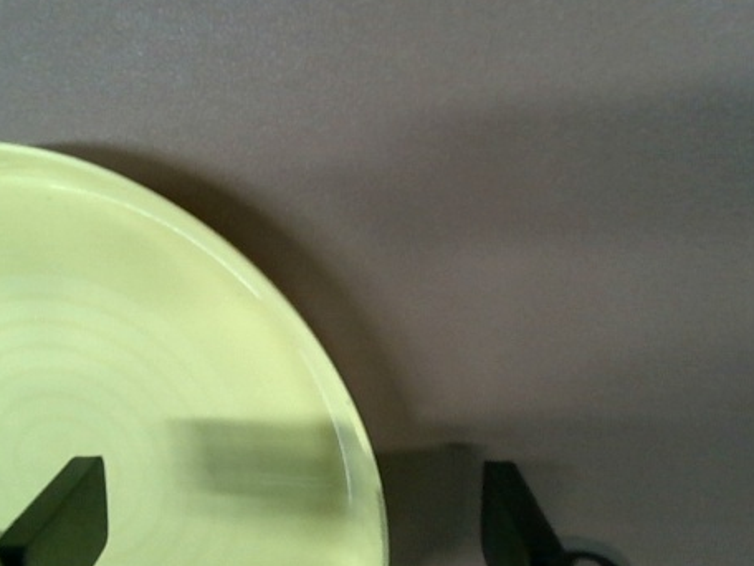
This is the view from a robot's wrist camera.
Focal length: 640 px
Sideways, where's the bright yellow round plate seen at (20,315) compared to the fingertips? I need to move sideways to line up with the bright yellow round plate seen at (20,315), and the move is 7.2 centimeters to the left.
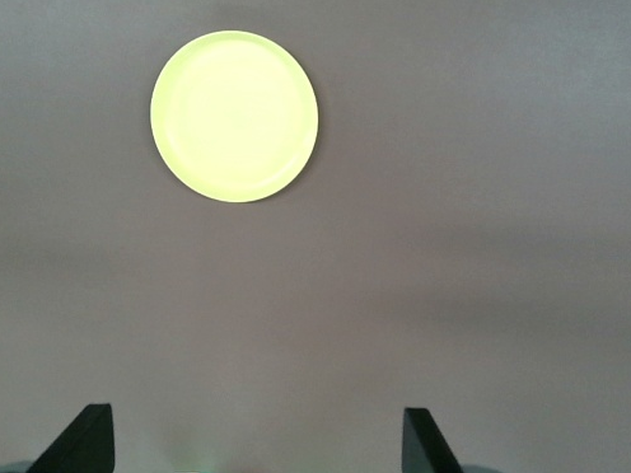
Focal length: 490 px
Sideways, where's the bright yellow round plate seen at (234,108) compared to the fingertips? I need to move sideways to line up with the bright yellow round plate seen at (234,108), and the move is 5.4 centimeters to the left.
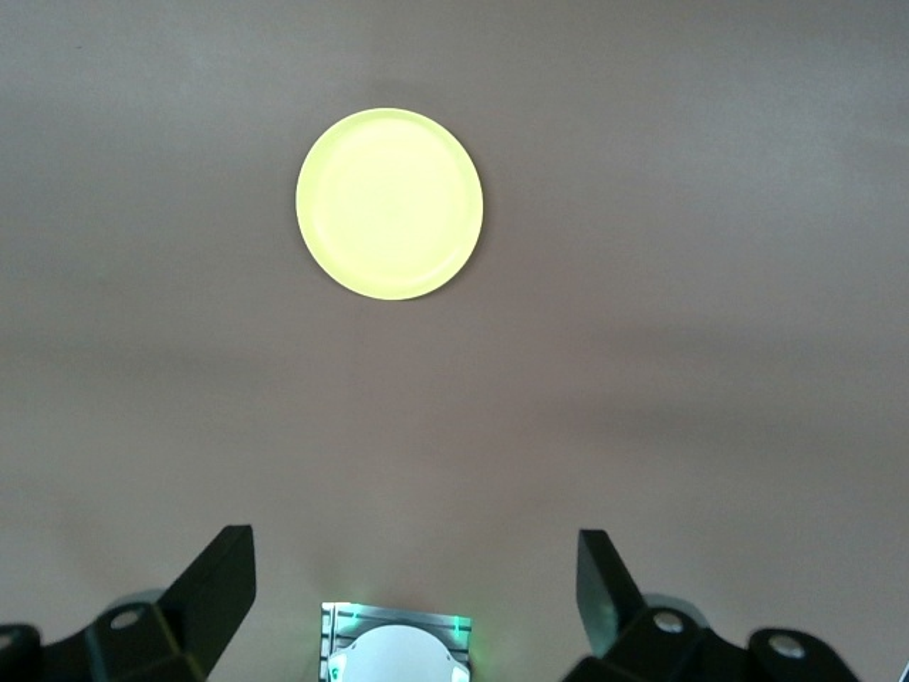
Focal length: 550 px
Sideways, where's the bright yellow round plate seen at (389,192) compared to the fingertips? I need to move sideways to line up with the bright yellow round plate seen at (389,192), and the move is 5.4 centimeters to the left.
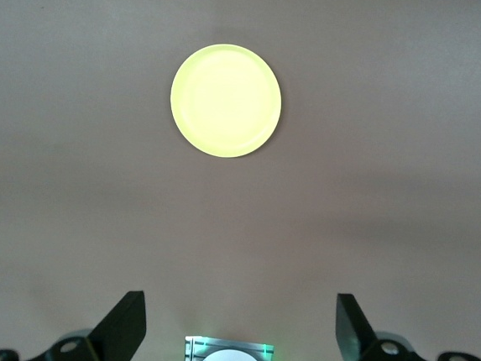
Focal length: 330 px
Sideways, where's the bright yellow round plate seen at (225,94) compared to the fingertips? I need to move sideways to line up with the bright yellow round plate seen at (225,94), and the move is 5.4 centimeters to the left.
